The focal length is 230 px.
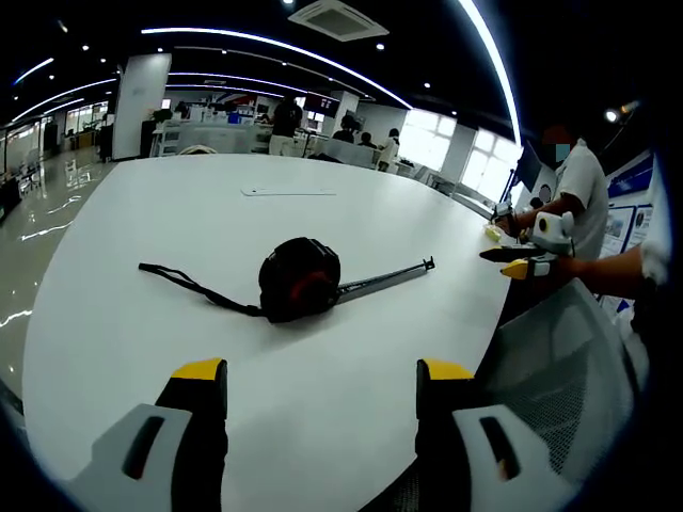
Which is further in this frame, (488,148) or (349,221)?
(488,148)

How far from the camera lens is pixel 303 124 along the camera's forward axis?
320.0cm

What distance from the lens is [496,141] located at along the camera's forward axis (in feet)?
13.204

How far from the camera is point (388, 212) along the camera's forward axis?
68.9 cm

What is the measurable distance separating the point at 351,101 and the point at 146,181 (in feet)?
24.050

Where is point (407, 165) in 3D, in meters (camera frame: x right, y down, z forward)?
(1.872, -2.399, 5.065)

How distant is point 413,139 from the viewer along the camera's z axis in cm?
559.7

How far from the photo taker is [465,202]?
112.84 inches

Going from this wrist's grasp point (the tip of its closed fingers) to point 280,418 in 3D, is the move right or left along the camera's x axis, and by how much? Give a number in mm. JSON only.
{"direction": "left", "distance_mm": 46}

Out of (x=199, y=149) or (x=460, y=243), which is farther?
(x=199, y=149)

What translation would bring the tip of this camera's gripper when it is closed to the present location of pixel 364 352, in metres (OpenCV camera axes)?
(0.031, 0.040, 0.112)

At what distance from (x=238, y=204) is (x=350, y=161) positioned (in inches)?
66.81

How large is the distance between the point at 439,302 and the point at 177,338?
1.219 feet

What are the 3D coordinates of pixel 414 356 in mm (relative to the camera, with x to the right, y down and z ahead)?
(97, 113, 236)

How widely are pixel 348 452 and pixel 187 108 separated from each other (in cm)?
593.3

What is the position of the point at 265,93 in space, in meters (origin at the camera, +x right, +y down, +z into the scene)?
(-2.044, -5.106, 5.192)

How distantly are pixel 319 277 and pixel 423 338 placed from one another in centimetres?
16.2

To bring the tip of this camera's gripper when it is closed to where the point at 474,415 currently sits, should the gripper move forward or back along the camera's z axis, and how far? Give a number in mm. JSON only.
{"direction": "back", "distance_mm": 64}

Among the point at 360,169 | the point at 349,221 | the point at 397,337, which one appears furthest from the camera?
the point at 360,169

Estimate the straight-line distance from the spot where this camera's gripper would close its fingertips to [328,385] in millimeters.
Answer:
89

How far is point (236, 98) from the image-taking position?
4893 mm

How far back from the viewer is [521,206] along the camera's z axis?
361.8cm

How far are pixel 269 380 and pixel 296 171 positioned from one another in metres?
0.817

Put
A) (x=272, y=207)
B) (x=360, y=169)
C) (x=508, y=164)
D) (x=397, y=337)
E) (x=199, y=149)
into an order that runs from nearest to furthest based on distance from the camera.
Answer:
(x=397, y=337), (x=272, y=207), (x=199, y=149), (x=360, y=169), (x=508, y=164)

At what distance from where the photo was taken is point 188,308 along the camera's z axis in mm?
204

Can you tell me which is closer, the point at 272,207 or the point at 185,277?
the point at 185,277

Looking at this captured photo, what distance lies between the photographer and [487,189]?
4489mm
